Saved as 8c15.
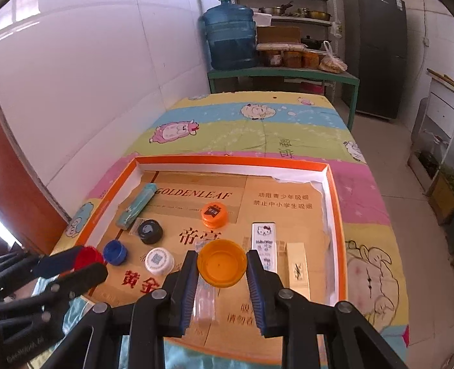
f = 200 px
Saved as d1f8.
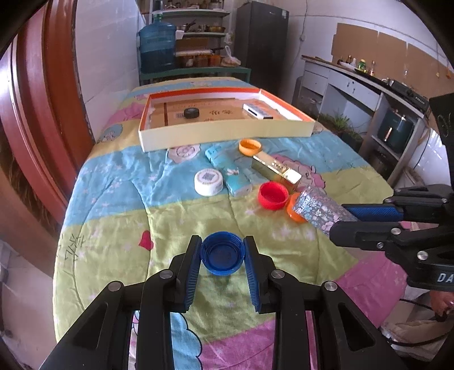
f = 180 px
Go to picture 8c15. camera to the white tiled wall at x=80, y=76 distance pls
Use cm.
About 26.3cm.
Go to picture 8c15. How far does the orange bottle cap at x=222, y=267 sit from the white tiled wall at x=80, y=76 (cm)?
Close to 41.5cm.
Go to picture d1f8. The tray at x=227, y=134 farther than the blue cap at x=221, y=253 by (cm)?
Roughly 12.5cm farther from the camera.
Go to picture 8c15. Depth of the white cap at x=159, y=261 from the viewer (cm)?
Somewhere near 18.4cm.
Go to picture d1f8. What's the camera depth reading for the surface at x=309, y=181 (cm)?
20.4cm from the camera.
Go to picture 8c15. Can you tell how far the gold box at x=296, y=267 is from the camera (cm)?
The gold box at x=296, y=267 sits about 16.1cm away.
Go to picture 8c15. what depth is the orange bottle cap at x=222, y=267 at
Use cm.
Maybe 11.1cm.
